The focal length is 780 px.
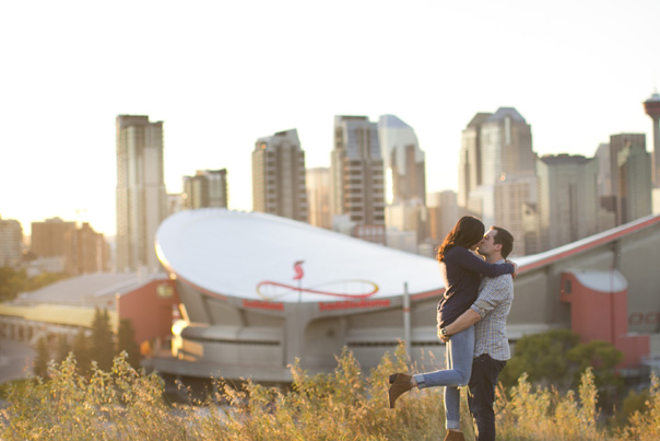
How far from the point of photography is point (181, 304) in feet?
147

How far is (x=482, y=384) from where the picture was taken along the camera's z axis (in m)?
5.84

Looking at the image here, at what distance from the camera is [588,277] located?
35577 millimetres

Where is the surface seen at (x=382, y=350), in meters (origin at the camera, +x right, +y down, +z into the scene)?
(2.47, 6.04, 36.25)

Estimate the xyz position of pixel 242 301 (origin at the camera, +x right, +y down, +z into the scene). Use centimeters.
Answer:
(-417, 385, 3737)

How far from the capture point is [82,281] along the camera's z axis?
256ft

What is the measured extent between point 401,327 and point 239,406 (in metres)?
30.5

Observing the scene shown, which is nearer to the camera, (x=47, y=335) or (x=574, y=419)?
(x=574, y=419)

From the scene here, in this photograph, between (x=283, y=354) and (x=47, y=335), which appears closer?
(x=283, y=354)

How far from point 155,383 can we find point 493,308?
339 centimetres

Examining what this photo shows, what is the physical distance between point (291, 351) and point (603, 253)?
50.6 ft

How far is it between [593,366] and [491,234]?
2726 cm

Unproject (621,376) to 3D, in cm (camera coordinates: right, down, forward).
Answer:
(1171, 629, 3103)

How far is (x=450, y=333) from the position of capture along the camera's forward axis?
5.80 m

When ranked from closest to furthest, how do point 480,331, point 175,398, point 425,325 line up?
1. point 480,331
2. point 175,398
3. point 425,325

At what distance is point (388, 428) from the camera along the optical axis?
7.46 m

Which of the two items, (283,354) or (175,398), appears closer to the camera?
(175,398)

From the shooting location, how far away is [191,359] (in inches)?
1617

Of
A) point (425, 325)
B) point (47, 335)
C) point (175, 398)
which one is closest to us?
point (175, 398)

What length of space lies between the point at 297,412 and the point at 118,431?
6.18 feet

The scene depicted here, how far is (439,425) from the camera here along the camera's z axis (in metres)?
7.50

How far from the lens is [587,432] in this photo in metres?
8.34

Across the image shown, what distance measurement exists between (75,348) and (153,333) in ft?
21.0
